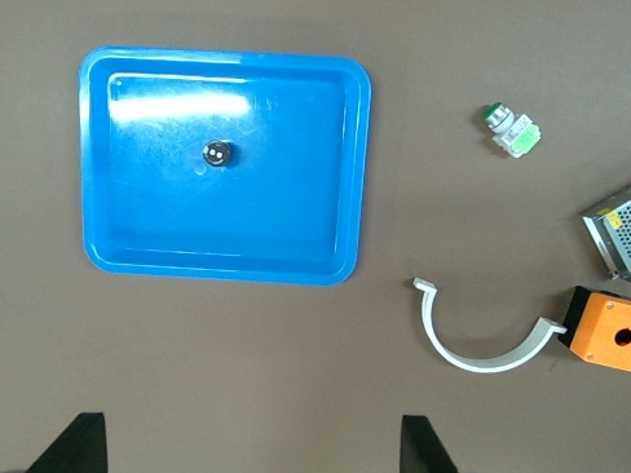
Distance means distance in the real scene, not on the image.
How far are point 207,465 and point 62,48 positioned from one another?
0.574 meters

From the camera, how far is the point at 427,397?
0.674 meters

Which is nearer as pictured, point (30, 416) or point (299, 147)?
point (299, 147)

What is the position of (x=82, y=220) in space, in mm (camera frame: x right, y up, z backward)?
(-295, 21, -615)

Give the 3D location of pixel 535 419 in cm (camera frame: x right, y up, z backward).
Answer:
(29.8, -24.8, -68.5)

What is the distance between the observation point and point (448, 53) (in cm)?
59.4

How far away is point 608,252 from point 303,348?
39.3 centimetres

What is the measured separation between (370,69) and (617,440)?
595 mm

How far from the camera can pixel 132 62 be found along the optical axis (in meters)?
0.564

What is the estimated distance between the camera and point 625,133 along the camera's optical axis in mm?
618

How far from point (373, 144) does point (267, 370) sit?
1.056ft

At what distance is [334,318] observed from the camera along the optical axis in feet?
2.131

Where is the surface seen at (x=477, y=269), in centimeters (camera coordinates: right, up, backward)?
(20.4, -4.2, -64.3)

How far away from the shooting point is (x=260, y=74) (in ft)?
1.917

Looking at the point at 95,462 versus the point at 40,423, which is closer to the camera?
the point at 95,462

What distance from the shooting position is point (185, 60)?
1.832 feet

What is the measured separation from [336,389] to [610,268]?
376 mm

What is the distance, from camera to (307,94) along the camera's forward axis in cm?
59.7

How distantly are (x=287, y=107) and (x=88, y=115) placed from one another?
0.757 ft

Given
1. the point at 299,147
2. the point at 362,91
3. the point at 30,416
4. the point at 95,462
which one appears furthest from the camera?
the point at 30,416

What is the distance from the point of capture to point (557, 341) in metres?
0.664

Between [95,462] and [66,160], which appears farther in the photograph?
[66,160]

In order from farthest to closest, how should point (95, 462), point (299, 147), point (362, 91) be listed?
point (299, 147) > point (362, 91) > point (95, 462)
